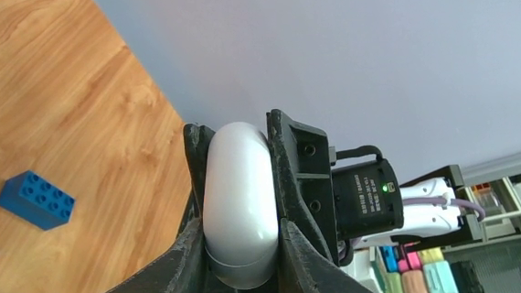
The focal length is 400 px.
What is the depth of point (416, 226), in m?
0.426
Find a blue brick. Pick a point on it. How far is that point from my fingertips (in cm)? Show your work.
Where the fingertips would meet: pixel (243, 223), depth ≈ 14.9 cm
Blue brick: pixel (31, 198), depth ≈ 40.7 cm
Ahead = object depth − fingertip depth = 40.7 − 14.9 = 25.8 cm
Right of the fingertips ≈ -22.2 cm
Down from the fingertips ≈ 0.5 cm
Straight-line distance = √(ahead² + right² + down²) = √(25.8² + (-22.2)² + 0.5²) = 34.0 cm
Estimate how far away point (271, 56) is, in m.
0.751
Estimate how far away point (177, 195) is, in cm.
71.3
